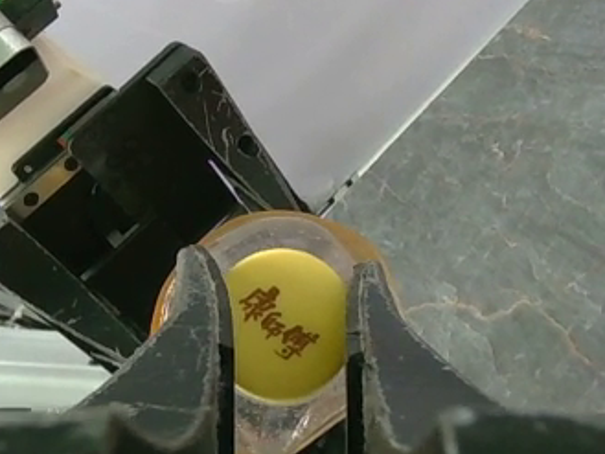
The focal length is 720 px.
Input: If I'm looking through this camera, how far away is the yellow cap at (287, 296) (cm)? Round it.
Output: Roughly 13 centimetres.
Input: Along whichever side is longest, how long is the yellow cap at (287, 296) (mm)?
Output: Maybe 27 millimetres.
